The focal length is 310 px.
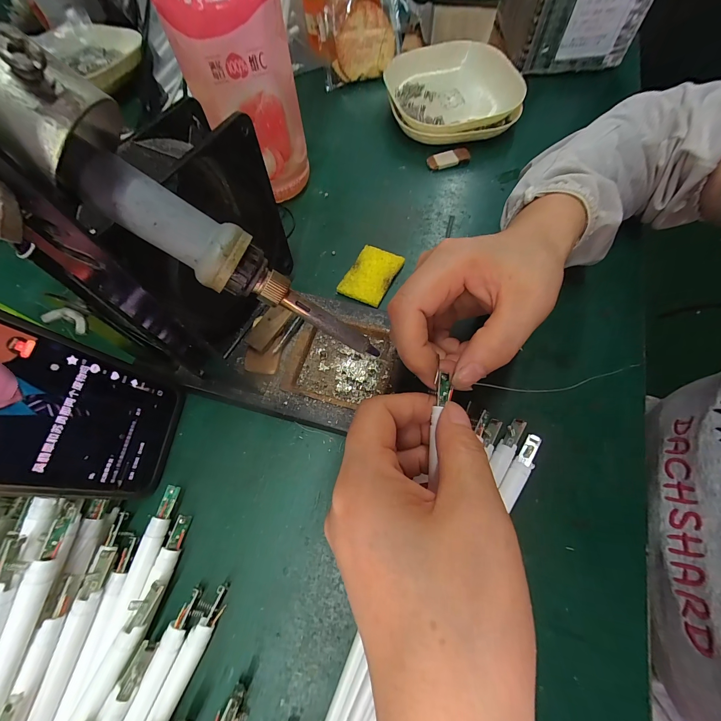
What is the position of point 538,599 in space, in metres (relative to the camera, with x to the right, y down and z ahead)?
(0.102, 0.138, 0.181)

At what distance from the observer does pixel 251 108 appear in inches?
9.42

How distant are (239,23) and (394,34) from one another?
0.302 m

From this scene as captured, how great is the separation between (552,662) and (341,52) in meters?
0.596

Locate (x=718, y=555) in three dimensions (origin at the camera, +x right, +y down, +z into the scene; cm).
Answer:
(21.9, 12.0, 19.2)

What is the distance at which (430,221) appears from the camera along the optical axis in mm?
304

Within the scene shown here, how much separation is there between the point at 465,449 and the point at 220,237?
0.120 meters

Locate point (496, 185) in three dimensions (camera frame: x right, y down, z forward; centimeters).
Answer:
(14.1, -18.1, 32.3)

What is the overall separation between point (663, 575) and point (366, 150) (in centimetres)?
45.1

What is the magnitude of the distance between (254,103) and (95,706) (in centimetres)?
37.4

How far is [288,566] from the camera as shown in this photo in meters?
0.190

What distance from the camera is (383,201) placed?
322 mm

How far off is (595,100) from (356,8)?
0.338 m

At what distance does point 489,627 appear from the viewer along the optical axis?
0.089 metres

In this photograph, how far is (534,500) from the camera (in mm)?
201

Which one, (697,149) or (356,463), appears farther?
(697,149)

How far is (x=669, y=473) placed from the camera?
8.91 inches

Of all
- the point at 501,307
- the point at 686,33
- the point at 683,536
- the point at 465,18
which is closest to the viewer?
the point at 501,307

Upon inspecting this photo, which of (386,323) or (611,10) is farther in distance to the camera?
(611,10)

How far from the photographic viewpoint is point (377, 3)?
37.7 cm

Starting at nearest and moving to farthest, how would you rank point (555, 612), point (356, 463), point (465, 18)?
point (356, 463) → point (555, 612) → point (465, 18)

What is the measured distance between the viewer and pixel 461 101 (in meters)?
0.361

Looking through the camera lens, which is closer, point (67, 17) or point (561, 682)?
point (561, 682)
